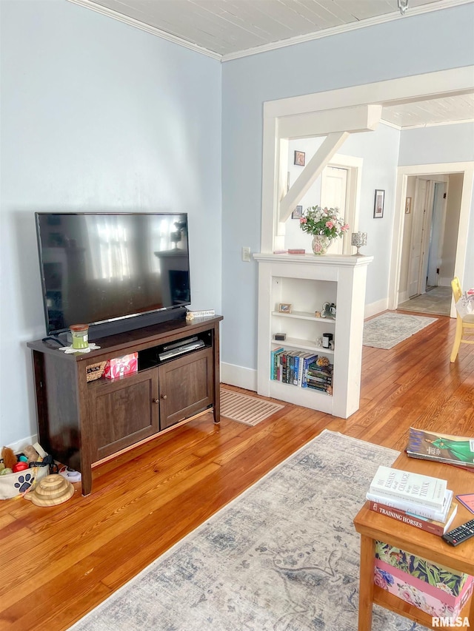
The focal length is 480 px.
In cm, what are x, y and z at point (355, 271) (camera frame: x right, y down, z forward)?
(81, -30, 326)

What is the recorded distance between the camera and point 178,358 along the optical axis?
2.98 metres

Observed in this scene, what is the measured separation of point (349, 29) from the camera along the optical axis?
3.10 metres

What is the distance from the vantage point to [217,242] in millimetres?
4004

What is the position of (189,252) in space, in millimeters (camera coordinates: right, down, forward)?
(-366, -482, 3648)

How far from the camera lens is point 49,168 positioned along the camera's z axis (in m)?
2.70

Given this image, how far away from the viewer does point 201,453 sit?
2.97 m

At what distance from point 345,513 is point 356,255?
1.71 meters

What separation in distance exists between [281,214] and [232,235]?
0.49 m

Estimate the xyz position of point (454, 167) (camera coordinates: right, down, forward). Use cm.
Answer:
(302, -206, 662)

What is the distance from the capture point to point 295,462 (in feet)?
9.41

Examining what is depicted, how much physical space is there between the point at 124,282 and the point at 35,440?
1075mm

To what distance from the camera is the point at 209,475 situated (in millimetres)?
2727

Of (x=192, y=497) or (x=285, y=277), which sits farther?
(x=285, y=277)

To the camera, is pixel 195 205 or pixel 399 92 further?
pixel 195 205

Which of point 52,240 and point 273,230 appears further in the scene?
point 273,230

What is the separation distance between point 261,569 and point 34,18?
9.63ft

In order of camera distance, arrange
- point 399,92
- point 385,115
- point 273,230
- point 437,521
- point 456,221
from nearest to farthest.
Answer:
point 437,521, point 399,92, point 273,230, point 385,115, point 456,221

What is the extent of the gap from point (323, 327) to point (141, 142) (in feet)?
6.23

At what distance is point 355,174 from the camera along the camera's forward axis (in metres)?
5.91

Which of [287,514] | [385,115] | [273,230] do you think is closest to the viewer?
[287,514]

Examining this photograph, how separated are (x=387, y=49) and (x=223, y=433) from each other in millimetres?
2705

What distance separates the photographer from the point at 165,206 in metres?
3.49
